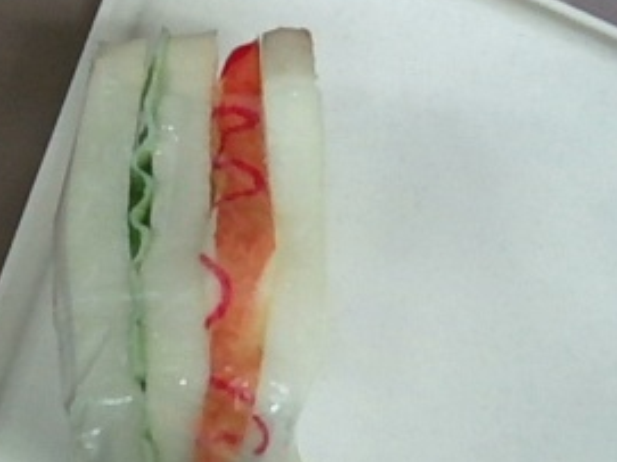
**hey which is further back, the spot at pixel (1, 237) or the spot at pixel (108, 135)**
the spot at pixel (1, 237)

**How far off is the spot at pixel (438, 23) from whoever took this picture?**
0.268 m

**Checking: how far is the spot at pixel (338, 215) from my camera right now?**
0.284 m

**In this image, is the spot at pixel (495, 33) over 0.1 m away from the camera?**
yes

**How far away does the spot at pixel (415, 110) sit from the point where this was shot?**
0.275 m

**Checking: how far is the spot at pixel (476, 151) from my camera right now?**
0.280 m

